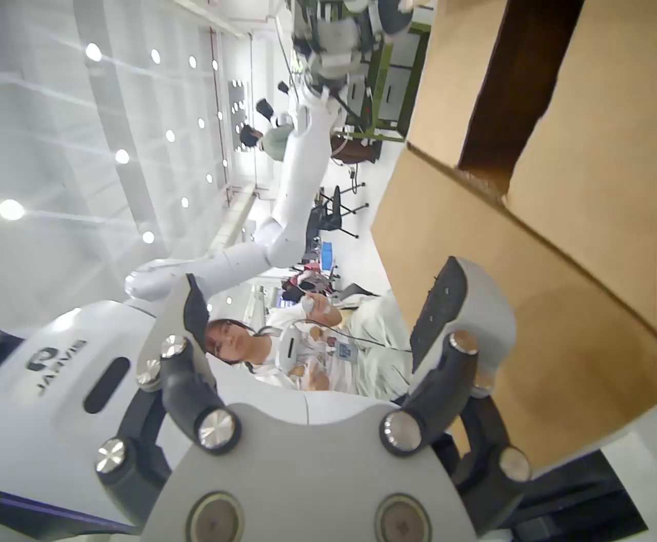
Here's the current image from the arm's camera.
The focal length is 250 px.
1. Could you estimate how far the spot at (140,69) is from the camera? A rough figure will do. Reply in plain English.
The spot at (140,69) appears at a camera distance of 153 inches.
2. Could you estimate how far the spot at (561,276) is from the camera? A rough figure will do. Reply in plain English.
The spot at (561,276) appears at a camera distance of 4 inches.
3. Could you estimate how far the spot at (427,204) is from the camera? A rough figure will do. Reply in plain English.
The spot at (427,204) appears at a camera distance of 9 inches.
4. Could you estimate how far the spot at (435,355) is from the camera? A rough figure will do. Reply in plain English.
The spot at (435,355) appears at a camera distance of 3 inches.
